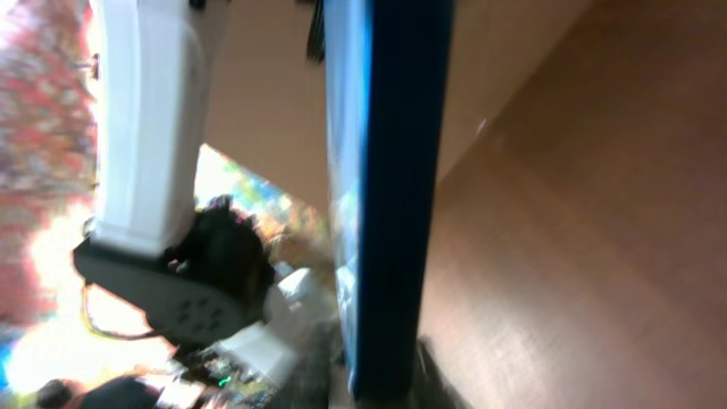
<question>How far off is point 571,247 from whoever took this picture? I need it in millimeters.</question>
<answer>around 465mm</answer>
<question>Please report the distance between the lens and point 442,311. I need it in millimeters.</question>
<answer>around 622mm</answer>
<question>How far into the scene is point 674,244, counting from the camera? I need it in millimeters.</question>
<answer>around 364mm</answer>
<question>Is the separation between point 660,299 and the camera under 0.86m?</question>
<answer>yep</answer>
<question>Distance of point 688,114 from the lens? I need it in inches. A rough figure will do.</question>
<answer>around 17in</answer>
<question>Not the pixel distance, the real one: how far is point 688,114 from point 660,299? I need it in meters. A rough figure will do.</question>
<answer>around 0.23m</answer>
